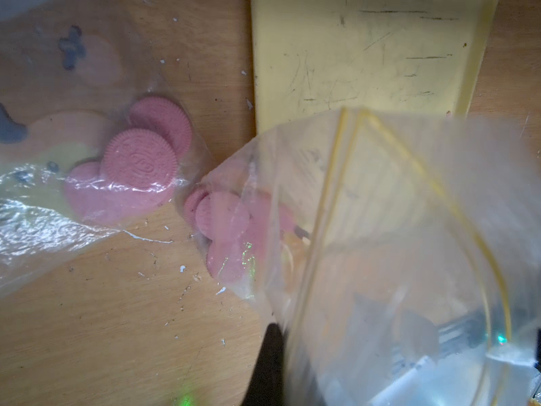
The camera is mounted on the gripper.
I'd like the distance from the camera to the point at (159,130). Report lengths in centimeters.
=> ~17.0 centimeters
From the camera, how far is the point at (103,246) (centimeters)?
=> ~18.7 centimeters
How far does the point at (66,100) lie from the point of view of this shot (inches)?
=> ~5.9 inches
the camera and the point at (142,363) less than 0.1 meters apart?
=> no
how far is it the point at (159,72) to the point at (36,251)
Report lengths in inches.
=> ~5.8 inches
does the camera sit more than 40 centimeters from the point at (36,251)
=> no
